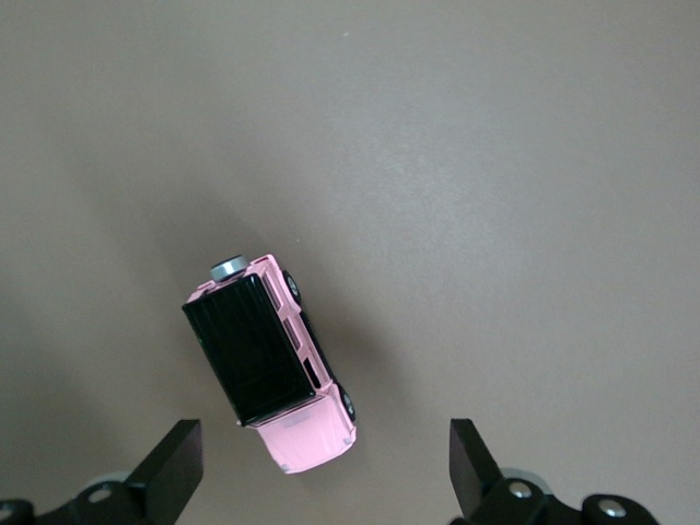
Suppose you drive the end effector forward by 40 mm. Would you still come up short of the jeep at x=272, y=360?
yes
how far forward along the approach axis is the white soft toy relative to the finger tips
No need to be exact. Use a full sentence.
I'd need a view that shows the white soft toy, and this one doesn't.
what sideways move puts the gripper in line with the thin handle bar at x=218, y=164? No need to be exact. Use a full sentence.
I can't see the thin handle bar here.
